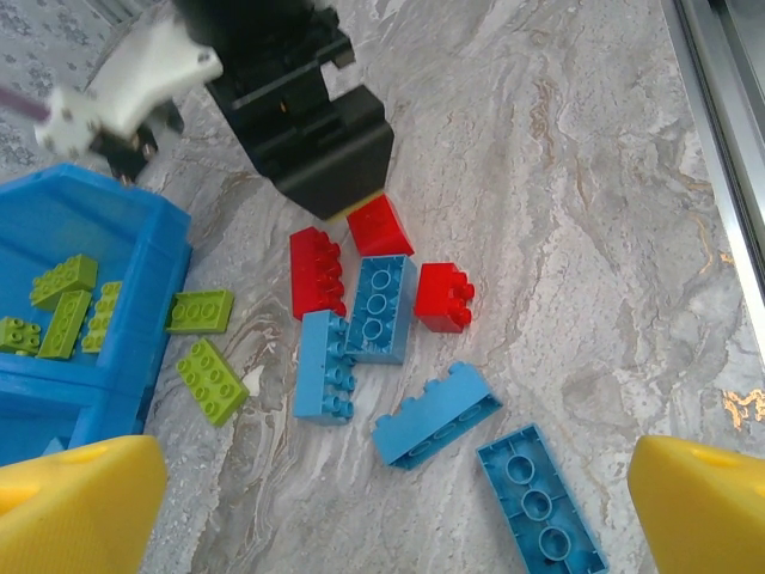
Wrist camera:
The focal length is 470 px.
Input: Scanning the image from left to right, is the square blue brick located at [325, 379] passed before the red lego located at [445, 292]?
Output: yes
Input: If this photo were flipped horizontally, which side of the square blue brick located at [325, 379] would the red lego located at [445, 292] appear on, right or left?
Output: left
